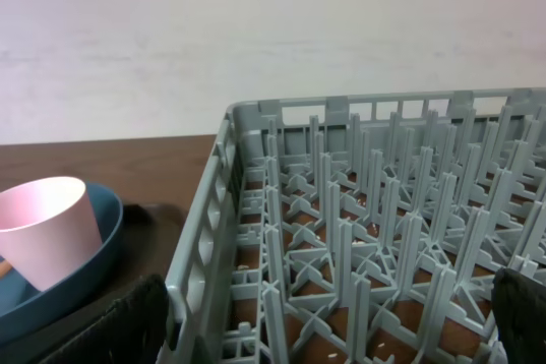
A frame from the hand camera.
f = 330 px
- forward end effector travel left to the pink cup: 14 centimetres
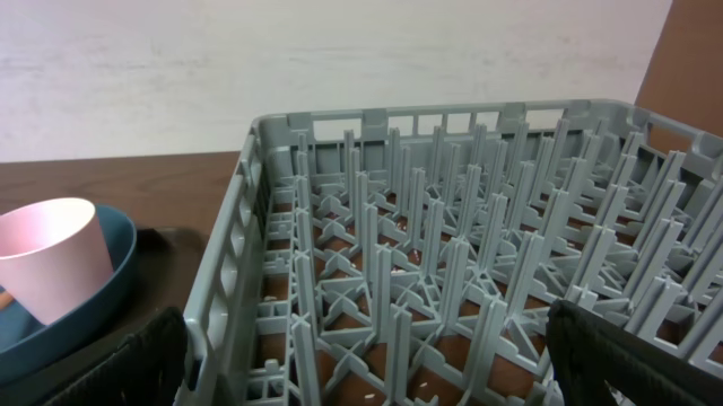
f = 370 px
- forward end effector travel left to the pink cup: 14 centimetres
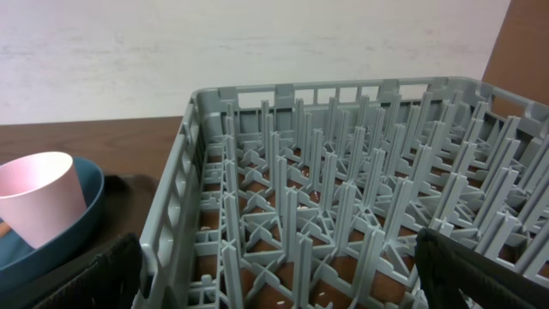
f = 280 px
- forward end effector travel left to the pink cup: 14 centimetres
